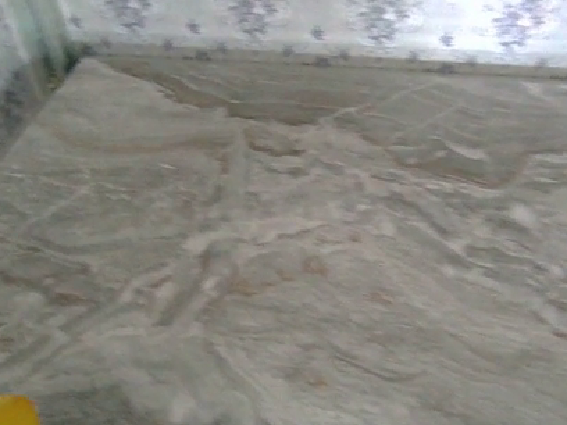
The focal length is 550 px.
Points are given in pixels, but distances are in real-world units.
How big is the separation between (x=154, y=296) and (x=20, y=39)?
338 mm

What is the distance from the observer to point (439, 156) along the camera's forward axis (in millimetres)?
391

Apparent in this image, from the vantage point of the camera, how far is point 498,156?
389 millimetres

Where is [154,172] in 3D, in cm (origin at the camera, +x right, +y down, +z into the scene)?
(-9.0, -2.8, 38.6)

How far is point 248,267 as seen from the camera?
1.053 ft

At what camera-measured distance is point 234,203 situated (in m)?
0.362

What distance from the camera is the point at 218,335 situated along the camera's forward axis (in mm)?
288

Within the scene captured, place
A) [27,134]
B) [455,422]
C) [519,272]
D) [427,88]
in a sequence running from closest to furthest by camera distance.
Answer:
[455,422] → [519,272] → [27,134] → [427,88]

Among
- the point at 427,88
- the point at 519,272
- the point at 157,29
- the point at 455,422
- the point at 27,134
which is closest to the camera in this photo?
the point at 455,422

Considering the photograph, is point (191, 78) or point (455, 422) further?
point (191, 78)

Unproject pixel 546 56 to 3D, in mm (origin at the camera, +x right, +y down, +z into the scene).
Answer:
(235, -140, 479)

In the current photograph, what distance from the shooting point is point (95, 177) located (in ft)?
1.264

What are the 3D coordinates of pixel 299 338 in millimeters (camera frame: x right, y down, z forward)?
(8, 66, 285)

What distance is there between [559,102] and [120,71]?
0.374 meters

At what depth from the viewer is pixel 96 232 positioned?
13.63 inches

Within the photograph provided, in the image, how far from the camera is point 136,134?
0.420 metres

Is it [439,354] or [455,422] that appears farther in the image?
[439,354]

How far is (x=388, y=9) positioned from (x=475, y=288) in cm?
27.9

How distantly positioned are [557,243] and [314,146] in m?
0.177

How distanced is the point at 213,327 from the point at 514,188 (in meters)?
0.221

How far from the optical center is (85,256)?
33.2 centimetres

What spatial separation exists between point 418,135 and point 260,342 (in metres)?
0.211

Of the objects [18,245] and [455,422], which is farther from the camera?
[18,245]
